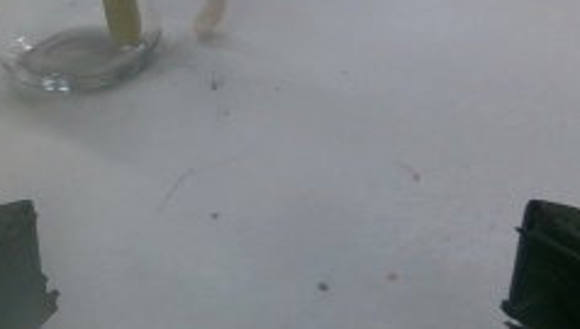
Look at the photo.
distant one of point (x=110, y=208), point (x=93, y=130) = point (x=93, y=130)
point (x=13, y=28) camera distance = 0.22 m
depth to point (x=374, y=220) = 0.19 m
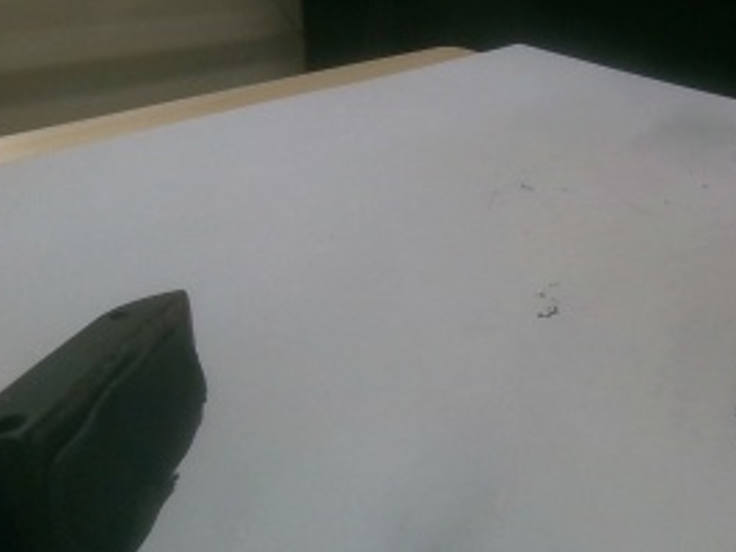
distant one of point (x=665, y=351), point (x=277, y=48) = point (x=277, y=48)
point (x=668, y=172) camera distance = 0.40 m
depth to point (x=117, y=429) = 0.07 m
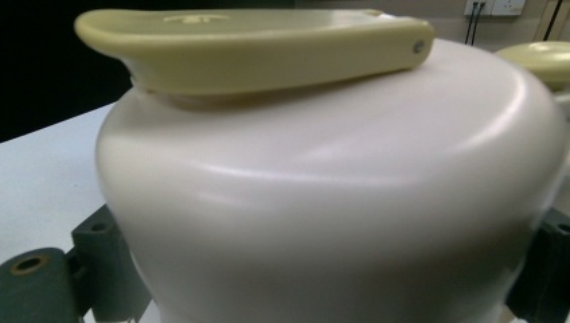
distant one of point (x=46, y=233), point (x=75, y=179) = point (x=75, y=179)
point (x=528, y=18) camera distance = 1.01 m
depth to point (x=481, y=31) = 1.09 m
